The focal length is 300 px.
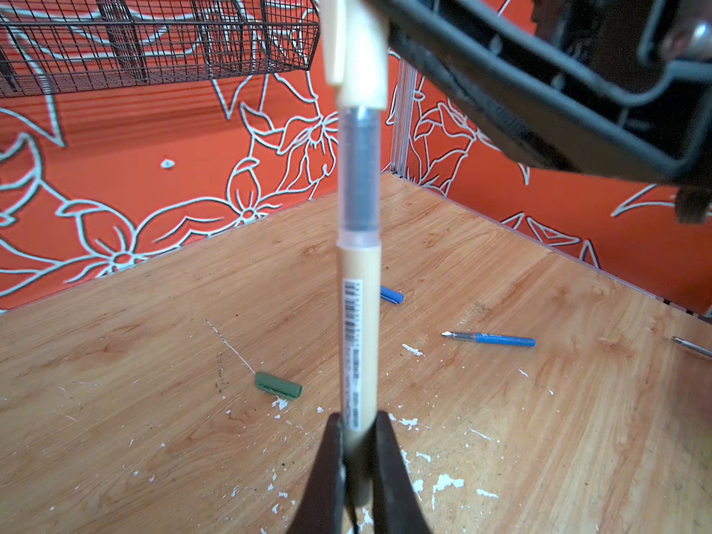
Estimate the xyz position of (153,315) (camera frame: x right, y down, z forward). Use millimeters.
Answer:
(-293, 65, 438)

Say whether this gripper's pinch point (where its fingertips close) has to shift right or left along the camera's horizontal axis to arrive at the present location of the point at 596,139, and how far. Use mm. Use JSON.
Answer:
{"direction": "right", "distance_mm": 53}

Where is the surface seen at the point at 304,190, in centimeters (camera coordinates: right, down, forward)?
(-12.4, -17.4, 72.2)

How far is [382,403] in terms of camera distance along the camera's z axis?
0.350 meters

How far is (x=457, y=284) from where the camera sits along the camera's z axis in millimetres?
500

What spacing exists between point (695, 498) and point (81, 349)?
0.693 metres

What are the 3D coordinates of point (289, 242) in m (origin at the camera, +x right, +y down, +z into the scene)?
(-0.127, -0.045, 0.579)

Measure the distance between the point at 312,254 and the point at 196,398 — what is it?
0.916 feet

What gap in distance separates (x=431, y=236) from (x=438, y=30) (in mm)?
560

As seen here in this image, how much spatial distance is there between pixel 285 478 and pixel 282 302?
22.3cm

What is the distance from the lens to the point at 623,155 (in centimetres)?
6.6

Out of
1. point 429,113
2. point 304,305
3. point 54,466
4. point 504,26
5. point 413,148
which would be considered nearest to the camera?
point 504,26

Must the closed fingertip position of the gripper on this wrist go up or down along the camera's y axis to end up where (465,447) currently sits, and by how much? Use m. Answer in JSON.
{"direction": "down", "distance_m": 0.128}

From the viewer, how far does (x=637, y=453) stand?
12.39 inches

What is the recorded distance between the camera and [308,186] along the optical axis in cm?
72.4

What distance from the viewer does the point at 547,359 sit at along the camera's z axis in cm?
39.7

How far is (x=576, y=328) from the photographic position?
17.20 inches

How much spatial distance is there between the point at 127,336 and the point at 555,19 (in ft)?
1.691

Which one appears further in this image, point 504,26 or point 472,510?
point 472,510

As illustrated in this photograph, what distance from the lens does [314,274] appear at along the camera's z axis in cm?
51.1

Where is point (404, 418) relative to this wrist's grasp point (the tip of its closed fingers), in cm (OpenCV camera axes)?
(5.4, 10.9, 24.3)

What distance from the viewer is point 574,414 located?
0.344 m

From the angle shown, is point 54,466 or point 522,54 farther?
point 54,466

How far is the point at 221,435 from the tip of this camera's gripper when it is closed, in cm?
29.1

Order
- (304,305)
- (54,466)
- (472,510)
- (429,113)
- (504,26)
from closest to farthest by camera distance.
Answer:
1. (504,26)
2. (472,510)
3. (54,466)
4. (304,305)
5. (429,113)

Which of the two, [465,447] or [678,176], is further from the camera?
[465,447]

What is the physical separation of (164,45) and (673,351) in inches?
32.59
